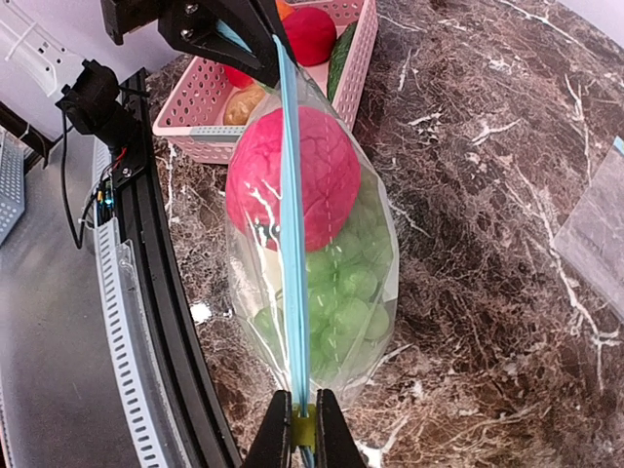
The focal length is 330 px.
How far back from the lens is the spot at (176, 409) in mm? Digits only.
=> 289
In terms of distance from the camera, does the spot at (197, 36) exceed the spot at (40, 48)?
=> no
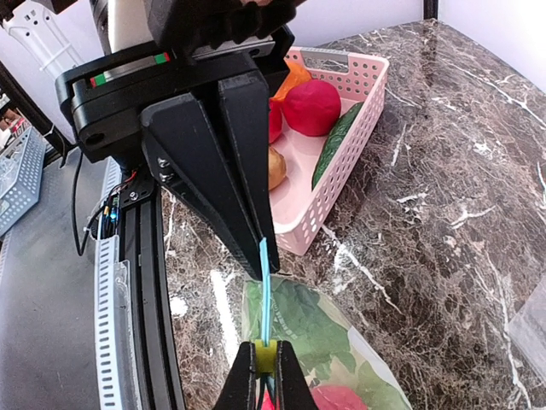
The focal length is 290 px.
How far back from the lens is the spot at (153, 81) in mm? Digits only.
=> 89
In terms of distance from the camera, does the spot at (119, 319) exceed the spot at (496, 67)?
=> no
